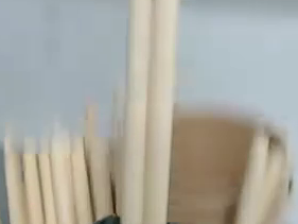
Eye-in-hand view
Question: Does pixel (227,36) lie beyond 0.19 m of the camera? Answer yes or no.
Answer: Yes.

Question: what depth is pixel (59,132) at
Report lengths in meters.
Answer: 0.55 m.

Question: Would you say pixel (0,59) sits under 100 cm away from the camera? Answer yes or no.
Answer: Yes.

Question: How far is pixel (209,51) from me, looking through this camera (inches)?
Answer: 17 in.

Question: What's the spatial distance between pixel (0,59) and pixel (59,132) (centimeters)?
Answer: 11 cm.

